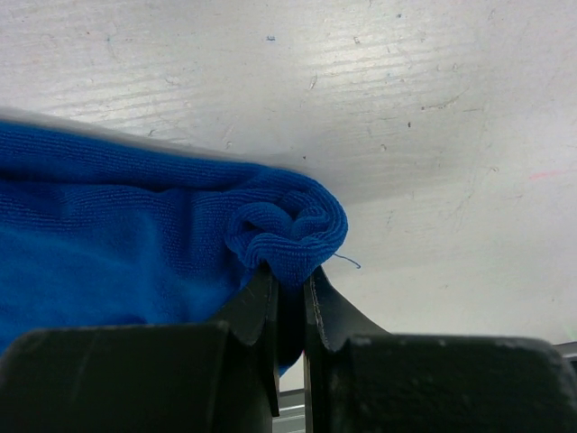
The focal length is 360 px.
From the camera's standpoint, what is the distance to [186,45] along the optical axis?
125 mm

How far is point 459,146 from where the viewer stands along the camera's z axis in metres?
0.163

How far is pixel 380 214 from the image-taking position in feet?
0.600

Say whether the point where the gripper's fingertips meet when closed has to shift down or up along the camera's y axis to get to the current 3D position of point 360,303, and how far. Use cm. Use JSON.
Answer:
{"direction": "down", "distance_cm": 3.4}

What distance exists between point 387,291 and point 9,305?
0.204 m

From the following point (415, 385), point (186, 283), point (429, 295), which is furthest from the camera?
point (429, 295)

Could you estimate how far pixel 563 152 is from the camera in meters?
0.172

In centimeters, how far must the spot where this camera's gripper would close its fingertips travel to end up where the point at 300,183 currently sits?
3.5

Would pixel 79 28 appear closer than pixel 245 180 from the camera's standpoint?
Yes

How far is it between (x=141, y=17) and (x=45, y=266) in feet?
0.385

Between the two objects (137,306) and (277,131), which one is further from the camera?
(137,306)

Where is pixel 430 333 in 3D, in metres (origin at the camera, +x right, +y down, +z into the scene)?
(0.013, 0.010, 0.033)

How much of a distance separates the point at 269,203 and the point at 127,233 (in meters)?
0.063

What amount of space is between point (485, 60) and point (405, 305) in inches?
5.95

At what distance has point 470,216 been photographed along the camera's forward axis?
191 millimetres

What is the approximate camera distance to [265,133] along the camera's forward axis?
0.149m

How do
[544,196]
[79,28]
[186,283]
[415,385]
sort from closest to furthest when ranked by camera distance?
[415,385], [79,28], [186,283], [544,196]

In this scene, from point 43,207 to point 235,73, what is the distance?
3.79 inches

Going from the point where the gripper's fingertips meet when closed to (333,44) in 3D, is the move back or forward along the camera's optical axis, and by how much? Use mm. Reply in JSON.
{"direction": "back", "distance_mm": 19}

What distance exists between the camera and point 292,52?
130mm

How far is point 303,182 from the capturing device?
151 mm

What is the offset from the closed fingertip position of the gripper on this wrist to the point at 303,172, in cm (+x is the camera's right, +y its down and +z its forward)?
(0.5, -4.0, 1.3)

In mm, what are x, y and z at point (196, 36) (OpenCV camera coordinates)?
(-35, -65, 124)

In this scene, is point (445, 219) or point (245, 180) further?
point (445, 219)

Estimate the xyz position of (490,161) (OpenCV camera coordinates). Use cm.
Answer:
(9.5, -2.9, 17.1)

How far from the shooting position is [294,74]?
0.135 metres

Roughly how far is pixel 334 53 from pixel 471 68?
0.186 ft
